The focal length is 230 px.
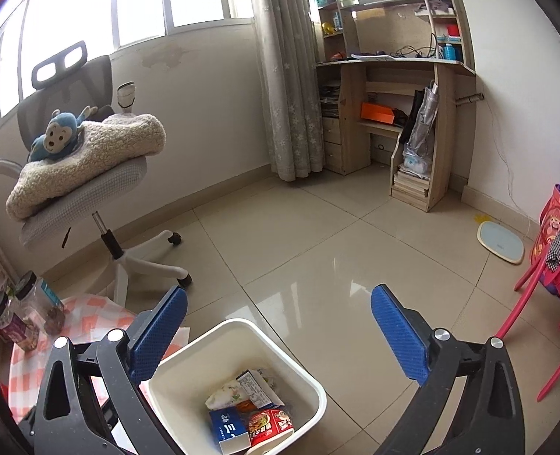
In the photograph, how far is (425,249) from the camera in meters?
0.75

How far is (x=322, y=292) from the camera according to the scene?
0.70 m

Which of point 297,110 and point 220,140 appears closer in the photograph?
point 297,110

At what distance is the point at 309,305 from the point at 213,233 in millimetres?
603

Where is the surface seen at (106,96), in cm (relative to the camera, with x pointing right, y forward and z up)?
(-70.9, 60.2, 53.1)

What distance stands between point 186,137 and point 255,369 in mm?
1185

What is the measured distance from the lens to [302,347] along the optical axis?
21.72 inches

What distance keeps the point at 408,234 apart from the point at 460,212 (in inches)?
15.46

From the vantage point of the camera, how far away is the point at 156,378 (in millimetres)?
272

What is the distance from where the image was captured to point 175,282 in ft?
2.67

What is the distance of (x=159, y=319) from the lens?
0.08m

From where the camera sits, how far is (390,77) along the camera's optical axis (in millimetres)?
1009

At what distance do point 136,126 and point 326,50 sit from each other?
1457mm

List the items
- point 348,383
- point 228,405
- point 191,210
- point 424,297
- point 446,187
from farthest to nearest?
point 191,210, point 446,187, point 424,297, point 348,383, point 228,405

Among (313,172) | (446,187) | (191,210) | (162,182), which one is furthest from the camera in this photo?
(313,172)

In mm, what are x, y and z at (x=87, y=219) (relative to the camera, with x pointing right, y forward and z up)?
(-1133, 973, 42)

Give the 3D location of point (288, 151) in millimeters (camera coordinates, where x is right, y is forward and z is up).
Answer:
(46, 1207, 417)

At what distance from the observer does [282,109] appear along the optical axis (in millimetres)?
1071

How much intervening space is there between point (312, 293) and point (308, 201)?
58.5 centimetres

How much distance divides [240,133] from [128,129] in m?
0.92

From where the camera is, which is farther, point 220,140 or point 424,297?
point 220,140

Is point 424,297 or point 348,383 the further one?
point 424,297

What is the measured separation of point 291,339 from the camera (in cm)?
57.6
